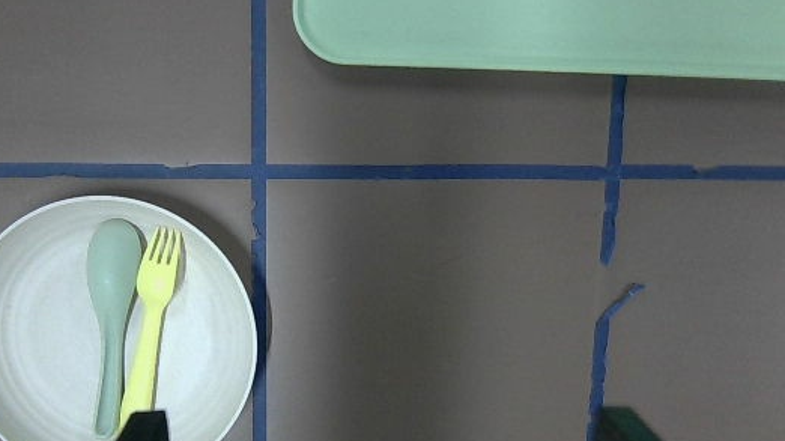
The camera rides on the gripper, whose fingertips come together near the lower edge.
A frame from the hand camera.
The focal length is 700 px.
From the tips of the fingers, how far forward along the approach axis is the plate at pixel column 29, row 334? ~31.4 cm
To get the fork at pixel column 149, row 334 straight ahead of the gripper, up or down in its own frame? down
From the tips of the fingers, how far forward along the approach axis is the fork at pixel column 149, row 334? ~30.1 cm
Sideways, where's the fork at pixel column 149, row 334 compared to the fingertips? 13.8 cm to the left
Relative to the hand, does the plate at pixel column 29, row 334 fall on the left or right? left
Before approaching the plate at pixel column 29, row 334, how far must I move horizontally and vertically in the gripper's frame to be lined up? 22.6 cm to the left, 8.3 cm down
